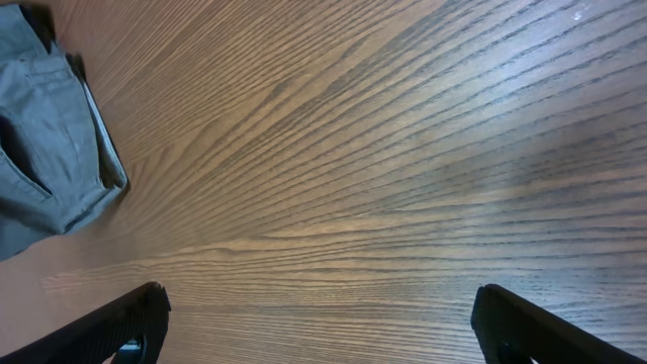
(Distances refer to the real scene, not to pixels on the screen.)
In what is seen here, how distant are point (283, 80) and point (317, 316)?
208 mm

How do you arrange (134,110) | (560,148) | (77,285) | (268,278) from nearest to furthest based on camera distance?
1. (560,148)
2. (268,278)
3. (134,110)
4. (77,285)

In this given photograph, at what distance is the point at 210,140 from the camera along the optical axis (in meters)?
0.326

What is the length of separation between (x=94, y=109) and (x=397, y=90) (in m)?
0.417

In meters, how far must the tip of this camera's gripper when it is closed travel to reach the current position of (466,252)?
0.153

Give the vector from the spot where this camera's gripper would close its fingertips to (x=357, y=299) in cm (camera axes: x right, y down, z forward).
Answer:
(3.0, 6.3, 17.3)

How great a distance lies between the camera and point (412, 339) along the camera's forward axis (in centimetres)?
24.7

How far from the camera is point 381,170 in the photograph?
0.770ft

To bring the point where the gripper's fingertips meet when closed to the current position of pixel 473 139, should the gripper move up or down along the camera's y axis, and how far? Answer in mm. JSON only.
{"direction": "up", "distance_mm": 60}

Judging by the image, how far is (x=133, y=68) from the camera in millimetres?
374

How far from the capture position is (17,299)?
792mm

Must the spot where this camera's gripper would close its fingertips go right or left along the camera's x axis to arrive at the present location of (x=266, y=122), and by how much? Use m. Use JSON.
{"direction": "left", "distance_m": 0.047}

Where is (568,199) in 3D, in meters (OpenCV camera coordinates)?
(0.136, 0.010, 0.178)

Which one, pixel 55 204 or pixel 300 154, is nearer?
pixel 300 154

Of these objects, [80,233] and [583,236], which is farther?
[80,233]

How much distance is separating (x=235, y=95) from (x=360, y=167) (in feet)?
0.451

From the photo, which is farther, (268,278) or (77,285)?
(77,285)

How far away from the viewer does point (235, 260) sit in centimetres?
34.4

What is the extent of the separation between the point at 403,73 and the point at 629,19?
108 millimetres

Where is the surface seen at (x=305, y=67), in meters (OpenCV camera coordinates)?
(-0.011, -0.087, 0.251)

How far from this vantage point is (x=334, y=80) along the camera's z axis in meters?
0.240

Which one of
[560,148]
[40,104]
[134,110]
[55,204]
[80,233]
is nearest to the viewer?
[560,148]

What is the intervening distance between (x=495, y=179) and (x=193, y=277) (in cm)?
34.5

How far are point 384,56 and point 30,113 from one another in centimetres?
46.4

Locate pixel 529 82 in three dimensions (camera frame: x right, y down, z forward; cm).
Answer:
(11.4, -5.4, 17.7)

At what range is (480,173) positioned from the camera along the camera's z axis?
0.200 m

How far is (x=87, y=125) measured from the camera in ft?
1.399
